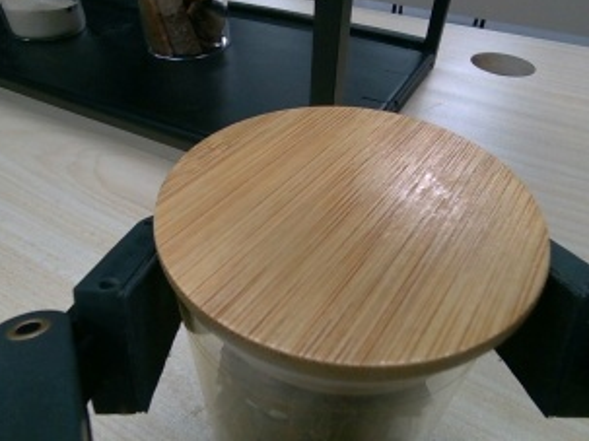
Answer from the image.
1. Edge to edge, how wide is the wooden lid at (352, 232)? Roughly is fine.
The wooden lid at (352, 232): about 5cm.
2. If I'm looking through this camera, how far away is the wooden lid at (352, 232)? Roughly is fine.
Approximately 6cm.
